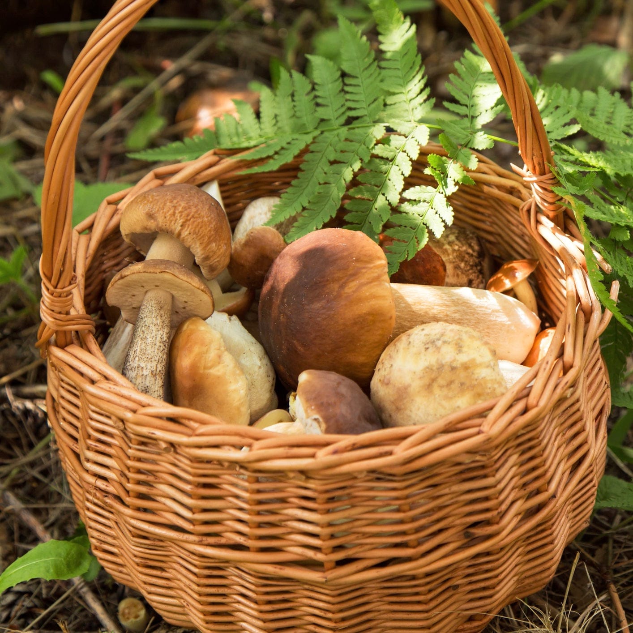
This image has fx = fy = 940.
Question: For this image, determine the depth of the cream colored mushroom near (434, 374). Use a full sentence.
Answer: The depth of the cream colored mushroom near (434, 374) is 467 mm.

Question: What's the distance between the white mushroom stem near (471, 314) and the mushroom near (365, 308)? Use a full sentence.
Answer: Measured point to point, the white mushroom stem near (471, 314) and the mushroom near (365, 308) are 83 mm apart.

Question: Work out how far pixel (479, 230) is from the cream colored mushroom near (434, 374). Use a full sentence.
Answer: The segment joining pixel (479, 230) and the cream colored mushroom near (434, 374) has a length of 189 mm.

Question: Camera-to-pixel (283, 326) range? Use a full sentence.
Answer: Measured from the camera, pixel (283, 326) is 505 mm away.

